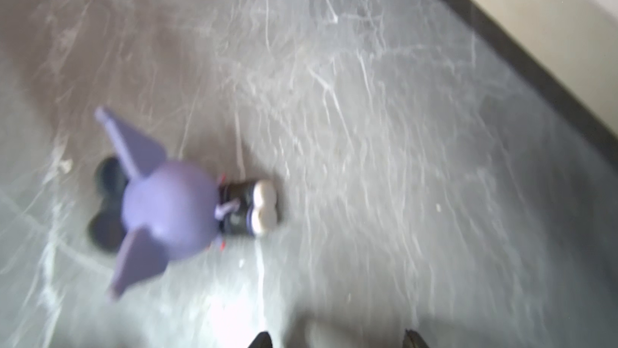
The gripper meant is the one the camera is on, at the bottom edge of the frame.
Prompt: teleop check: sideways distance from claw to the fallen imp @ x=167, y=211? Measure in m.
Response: Left: 0.054 meters.

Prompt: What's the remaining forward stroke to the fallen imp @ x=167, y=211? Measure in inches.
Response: Roughly 0.4 inches.

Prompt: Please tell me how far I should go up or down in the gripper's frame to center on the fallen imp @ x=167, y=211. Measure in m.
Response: Up: 0.047 meters.

